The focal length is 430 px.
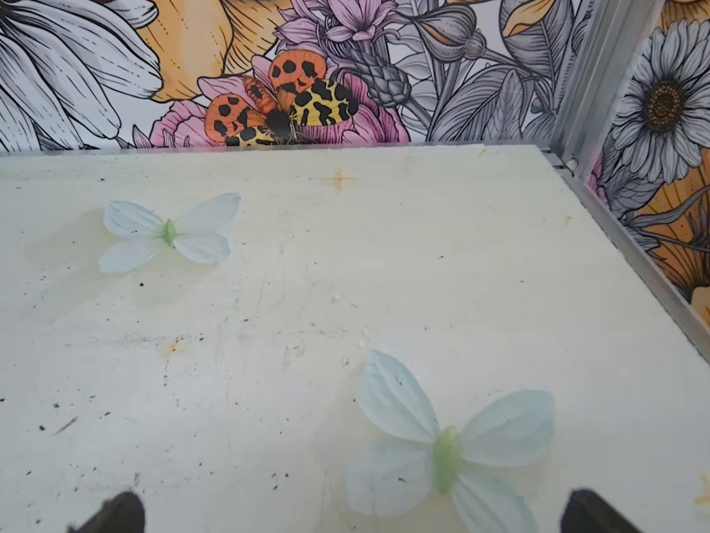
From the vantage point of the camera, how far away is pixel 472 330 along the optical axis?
0.848 ft

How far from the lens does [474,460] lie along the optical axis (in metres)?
0.205

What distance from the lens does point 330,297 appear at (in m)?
0.274

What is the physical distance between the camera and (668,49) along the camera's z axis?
0.359m

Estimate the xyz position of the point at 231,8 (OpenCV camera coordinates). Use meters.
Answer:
(-0.108, -0.211, 0.373)

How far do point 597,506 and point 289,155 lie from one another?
0.350 m

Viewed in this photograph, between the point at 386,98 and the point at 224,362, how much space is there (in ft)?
1.016

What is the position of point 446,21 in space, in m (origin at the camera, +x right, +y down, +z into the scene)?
(0.086, -0.214, 0.397)

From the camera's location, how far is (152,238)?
309 mm

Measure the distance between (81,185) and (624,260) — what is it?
0.425m

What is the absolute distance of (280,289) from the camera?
0.278m

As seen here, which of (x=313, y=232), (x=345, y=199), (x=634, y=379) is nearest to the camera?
(x=634, y=379)

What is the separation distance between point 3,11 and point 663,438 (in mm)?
550

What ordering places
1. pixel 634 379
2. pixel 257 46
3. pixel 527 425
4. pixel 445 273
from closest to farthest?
pixel 527 425
pixel 634 379
pixel 445 273
pixel 257 46

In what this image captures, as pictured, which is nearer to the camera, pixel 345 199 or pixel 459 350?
pixel 459 350

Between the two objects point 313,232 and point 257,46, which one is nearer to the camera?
point 313,232

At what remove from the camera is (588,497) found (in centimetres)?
8.7

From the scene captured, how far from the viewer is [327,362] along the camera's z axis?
24.1 cm

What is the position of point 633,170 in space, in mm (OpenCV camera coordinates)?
(262, -85, 401)

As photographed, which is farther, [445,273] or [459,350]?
[445,273]

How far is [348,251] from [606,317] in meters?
0.172

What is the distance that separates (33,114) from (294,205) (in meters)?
0.290

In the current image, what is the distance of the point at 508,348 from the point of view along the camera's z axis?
25.0 centimetres
